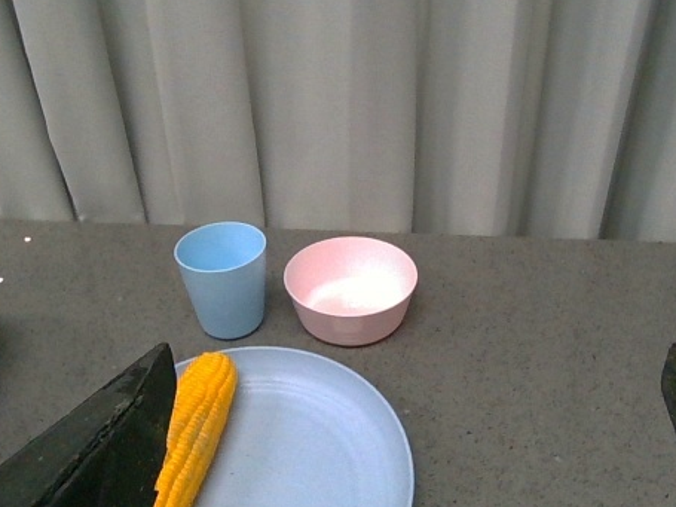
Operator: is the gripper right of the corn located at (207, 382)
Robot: Yes
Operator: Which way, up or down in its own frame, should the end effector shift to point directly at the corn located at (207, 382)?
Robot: Down
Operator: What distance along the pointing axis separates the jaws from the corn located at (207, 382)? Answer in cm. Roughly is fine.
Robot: About 23 centimeters
